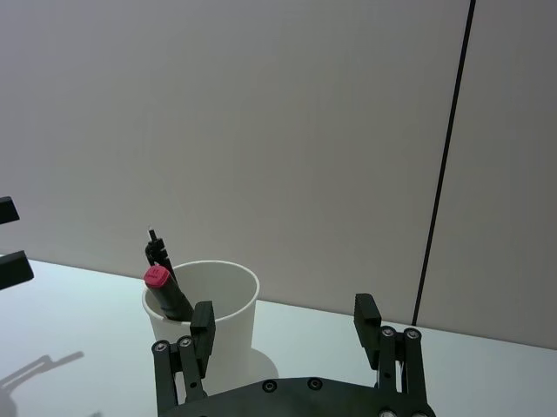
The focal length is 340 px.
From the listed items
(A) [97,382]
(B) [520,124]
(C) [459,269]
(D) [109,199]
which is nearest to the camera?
(B) [520,124]

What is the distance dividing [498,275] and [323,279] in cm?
18.7

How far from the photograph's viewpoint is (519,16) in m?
0.277

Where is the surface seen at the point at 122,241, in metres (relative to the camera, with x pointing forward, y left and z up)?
(0.479, 0.217, -0.047)

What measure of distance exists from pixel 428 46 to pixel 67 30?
389mm

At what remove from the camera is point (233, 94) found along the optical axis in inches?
14.39

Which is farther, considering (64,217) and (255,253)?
(64,217)

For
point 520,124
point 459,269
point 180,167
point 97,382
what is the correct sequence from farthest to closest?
point 180,167, point 459,269, point 97,382, point 520,124

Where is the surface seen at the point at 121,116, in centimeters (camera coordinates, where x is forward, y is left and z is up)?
(41.1, 18.7, 11.1)

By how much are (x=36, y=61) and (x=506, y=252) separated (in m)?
0.574

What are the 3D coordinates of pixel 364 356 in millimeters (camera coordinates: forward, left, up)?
(358, -92, -156)

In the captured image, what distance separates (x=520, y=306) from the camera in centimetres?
36.2

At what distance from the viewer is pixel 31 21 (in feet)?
1.296

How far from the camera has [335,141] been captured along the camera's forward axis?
13.95 inches

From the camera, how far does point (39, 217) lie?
50.5 centimetres

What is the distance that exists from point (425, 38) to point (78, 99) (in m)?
0.393

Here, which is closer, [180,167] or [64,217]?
[180,167]

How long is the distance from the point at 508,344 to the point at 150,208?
1.484ft

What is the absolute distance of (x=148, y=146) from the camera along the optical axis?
1.365 feet

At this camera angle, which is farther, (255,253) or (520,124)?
(255,253)

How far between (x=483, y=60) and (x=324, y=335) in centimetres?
31.4

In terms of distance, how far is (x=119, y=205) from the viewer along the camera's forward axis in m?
0.459

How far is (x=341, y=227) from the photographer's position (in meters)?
0.386
